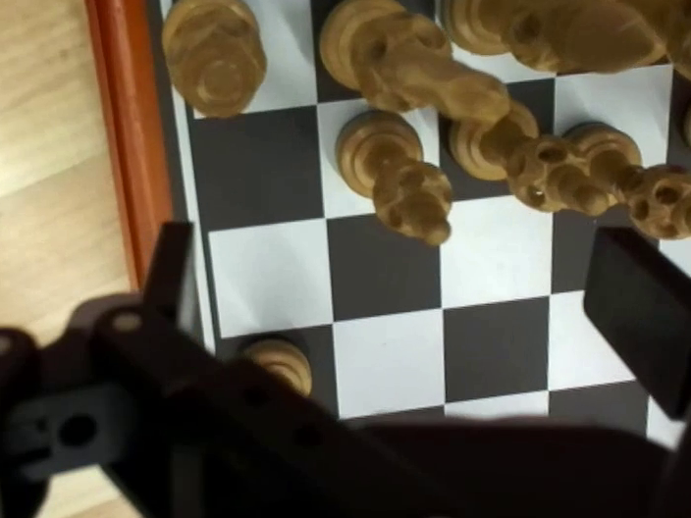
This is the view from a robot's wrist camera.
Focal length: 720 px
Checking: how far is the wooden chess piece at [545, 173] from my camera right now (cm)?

19.4 centimeters

